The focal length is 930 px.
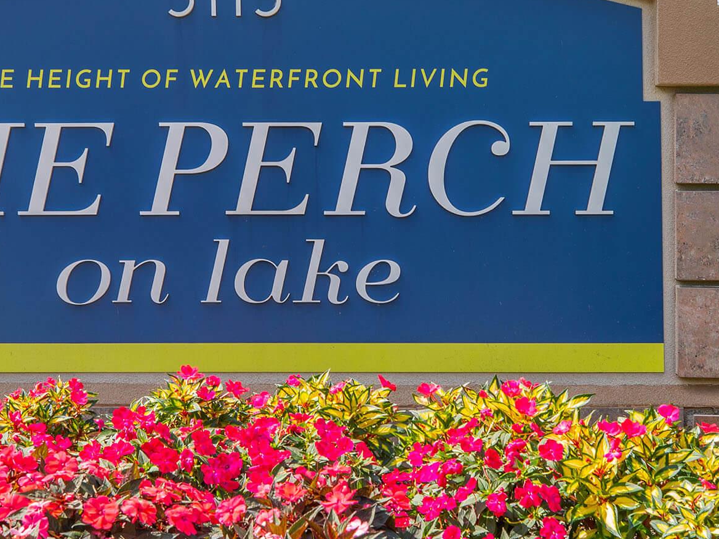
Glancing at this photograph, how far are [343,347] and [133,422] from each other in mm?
1726

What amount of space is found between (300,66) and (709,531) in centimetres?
298

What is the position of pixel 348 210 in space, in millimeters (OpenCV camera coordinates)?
(-64, -318, 4903)

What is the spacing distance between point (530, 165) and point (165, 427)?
2513 mm

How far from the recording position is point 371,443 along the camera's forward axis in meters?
3.93

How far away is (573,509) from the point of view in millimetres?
3409

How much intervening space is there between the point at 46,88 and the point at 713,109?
3496mm

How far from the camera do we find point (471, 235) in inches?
195

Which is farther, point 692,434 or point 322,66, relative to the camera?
point 322,66

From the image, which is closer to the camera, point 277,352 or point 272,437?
point 272,437

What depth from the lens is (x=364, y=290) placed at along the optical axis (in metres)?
4.94

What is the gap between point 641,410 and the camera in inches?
194

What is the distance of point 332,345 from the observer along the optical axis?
195 inches

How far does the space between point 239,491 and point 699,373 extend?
2.69m

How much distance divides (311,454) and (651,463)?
1.28m

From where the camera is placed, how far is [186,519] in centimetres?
266

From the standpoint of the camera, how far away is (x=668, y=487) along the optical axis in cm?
342

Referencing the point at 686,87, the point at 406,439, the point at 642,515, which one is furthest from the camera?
the point at 686,87

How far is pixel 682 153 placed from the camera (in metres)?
4.86

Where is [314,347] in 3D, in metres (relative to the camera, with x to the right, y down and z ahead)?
(-0.24, 0.41, 4.94)

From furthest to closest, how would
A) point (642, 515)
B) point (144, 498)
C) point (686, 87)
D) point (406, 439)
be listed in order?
point (686, 87) → point (406, 439) → point (642, 515) → point (144, 498)

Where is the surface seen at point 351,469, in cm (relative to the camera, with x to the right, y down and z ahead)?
(-3, 71, 336)

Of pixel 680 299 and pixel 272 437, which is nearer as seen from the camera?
pixel 272 437
